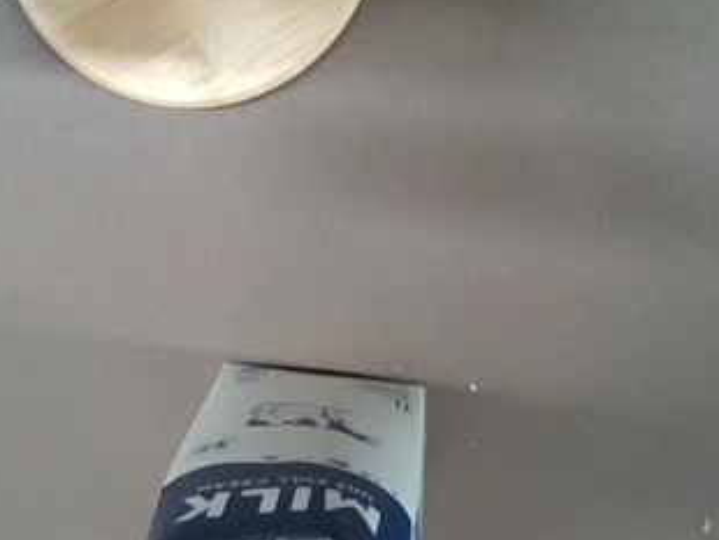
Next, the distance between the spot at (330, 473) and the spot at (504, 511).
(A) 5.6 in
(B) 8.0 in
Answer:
(A) 5.6 in
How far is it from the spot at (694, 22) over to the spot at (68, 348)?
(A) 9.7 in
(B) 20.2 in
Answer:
(A) 9.7 in
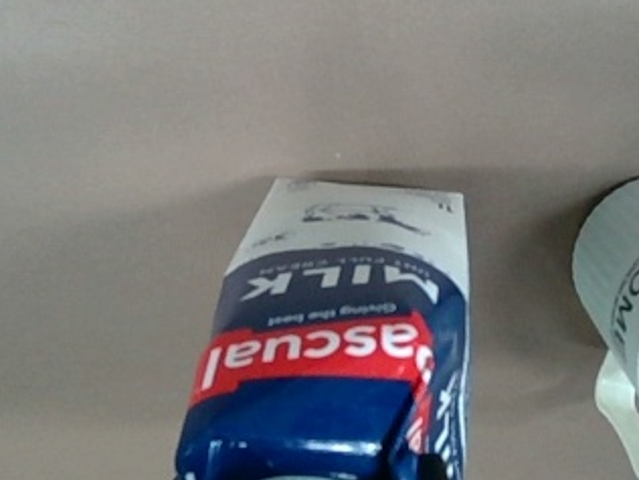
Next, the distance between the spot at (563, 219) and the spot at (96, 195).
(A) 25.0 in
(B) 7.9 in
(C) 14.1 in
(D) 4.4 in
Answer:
(B) 7.9 in
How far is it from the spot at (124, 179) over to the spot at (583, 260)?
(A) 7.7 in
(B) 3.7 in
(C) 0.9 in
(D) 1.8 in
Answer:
(A) 7.7 in
